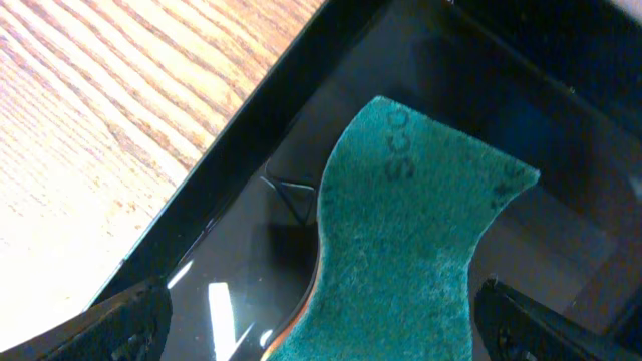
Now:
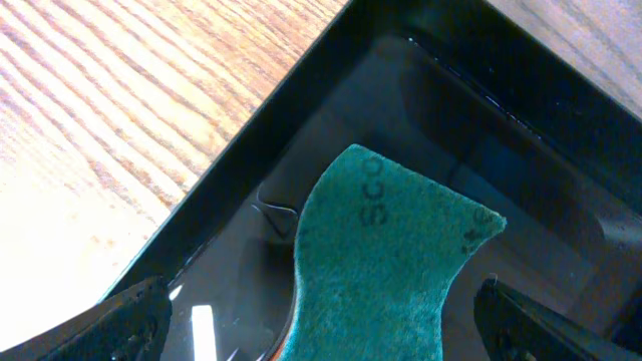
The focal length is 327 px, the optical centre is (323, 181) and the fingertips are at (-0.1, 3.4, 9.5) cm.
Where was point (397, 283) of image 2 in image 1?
[424, 238]
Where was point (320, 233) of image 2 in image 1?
[344, 188]
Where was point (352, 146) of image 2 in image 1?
[376, 99]
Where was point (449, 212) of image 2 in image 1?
[479, 165]
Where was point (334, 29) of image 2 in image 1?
out of view
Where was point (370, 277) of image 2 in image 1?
[396, 232]
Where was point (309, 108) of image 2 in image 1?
[328, 64]
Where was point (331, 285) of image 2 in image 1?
[356, 241]
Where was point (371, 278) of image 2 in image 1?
[397, 234]
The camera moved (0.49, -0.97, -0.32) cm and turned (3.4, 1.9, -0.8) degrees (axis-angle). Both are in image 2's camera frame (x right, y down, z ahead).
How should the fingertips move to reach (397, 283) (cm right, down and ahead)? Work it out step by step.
Match in image 1: (424, 238)
Lens distortion: small
Corrected for the turn = (424, 238) rotated by (-3.4, -1.9, 0.8) degrees = (412, 259)
Shift in y = 259 - 283 = -24 px
Pixels from centre = 259 - 181 = 78 px
Depth = (focal length · move down - pixels from centre · move ahead) / shift = (327 · (-0.97) - 78 · (-0.32)) / (-24) = (-317.19 - (-24.96)) / (-24) = -292.23 / (-24) = 12.2 cm
Right of the camera = (x - centre x) · depth / focal length = (397 - 323) · 12.2 / 327 = 2.8 cm
Down from the camera = (y - centre y) · depth / focal length = (283 - 181) · 12.2 / 327 = 3.8 cm
Offset = (right, down, depth) - fingertips = (2.8, 3.8, 12.2) - (-0.1, 3.4, 9.5) = (2.9, 0.4, 2.7) cm
Between the fingers? no
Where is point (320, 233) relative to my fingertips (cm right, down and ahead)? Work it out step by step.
Match in image 1: (344, 188)
Lens distortion: small
Corrected for the turn = (344, 188) rotated by (-3.4, -1.9, 0.8) degrees = (333, 208)
Shift in y = 208 - 233 = -25 px
Pixels from centre = 208 - 181 = 27 px
Depth = (focal length · move down - pixels from centre · move ahead) / shift = (327 · (-0.97) - 27 · (-0.32)) / (-25) = (-317.19 - (-8.64)) / (-25) = -308.55 / (-25) = 12.3 cm
Right of the camera = (x - centre x) · depth / focal length = (320 - 323) · 12.3 / 327 = -0.1 cm
Down from the camera = (y - centre y) · depth / focal length = (233 - 181) · 12.3 / 327 = 2.0 cm
Offset = (right, down, depth) - fingertips = (-0.1, 2.0, 12.3) - (-0.1, 3.4, 9.5) = (0.0, -1.4, 2.8) cm
Between the fingers? no
